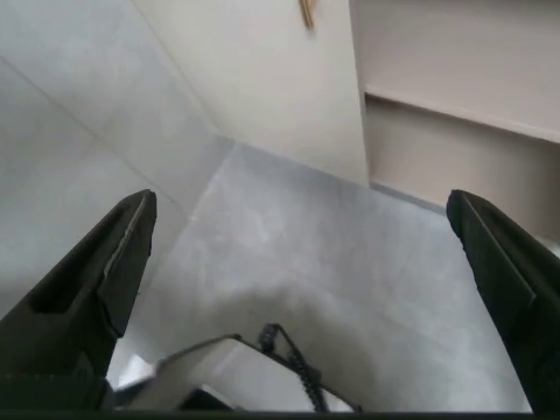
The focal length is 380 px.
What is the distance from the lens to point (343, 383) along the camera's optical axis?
80.0cm

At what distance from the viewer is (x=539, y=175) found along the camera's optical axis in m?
0.72

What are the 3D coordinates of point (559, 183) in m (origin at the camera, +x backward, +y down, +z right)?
(-0.705, -0.048, 0.513)

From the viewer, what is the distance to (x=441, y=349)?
77.1 cm

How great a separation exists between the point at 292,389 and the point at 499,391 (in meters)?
0.42

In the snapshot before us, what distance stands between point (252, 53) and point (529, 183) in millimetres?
560

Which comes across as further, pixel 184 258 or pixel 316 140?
pixel 184 258

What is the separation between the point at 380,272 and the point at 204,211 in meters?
0.50

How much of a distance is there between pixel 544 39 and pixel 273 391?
64.4 centimetres

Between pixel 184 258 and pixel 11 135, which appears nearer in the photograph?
pixel 11 135

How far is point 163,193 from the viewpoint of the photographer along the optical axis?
938mm

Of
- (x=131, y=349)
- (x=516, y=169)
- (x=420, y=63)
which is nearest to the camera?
(x=420, y=63)

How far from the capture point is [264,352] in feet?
2.07

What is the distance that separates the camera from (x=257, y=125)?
836mm

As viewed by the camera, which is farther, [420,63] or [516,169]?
[516,169]

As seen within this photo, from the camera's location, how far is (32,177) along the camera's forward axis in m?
0.66

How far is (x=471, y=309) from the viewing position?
0.78 m

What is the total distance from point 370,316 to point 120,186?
0.61 m

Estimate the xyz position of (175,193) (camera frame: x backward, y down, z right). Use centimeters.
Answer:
(-97.9, -4.3, -26.7)

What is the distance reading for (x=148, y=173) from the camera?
2.875 feet

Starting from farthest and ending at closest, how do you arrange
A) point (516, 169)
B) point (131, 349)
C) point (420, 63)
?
point (131, 349)
point (516, 169)
point (420, 63)

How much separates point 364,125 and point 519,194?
33.8 cm

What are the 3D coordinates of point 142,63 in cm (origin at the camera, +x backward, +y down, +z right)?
(-74.1, -28.5, -26.6)
